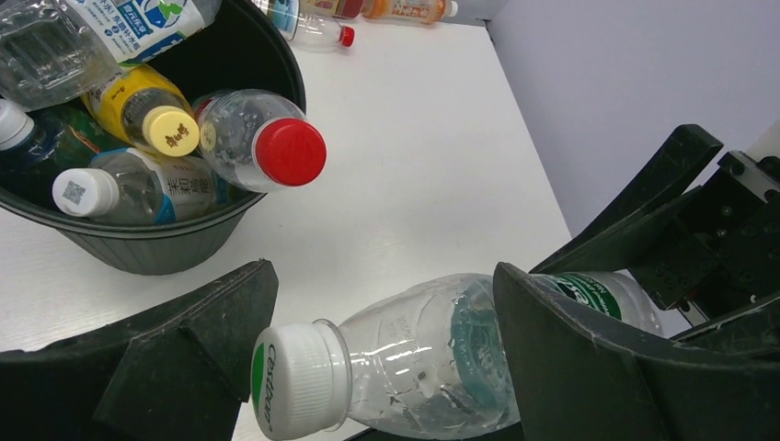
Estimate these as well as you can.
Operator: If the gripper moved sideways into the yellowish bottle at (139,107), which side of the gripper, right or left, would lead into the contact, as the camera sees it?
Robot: left
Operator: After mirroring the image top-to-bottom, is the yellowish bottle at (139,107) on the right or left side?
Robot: left
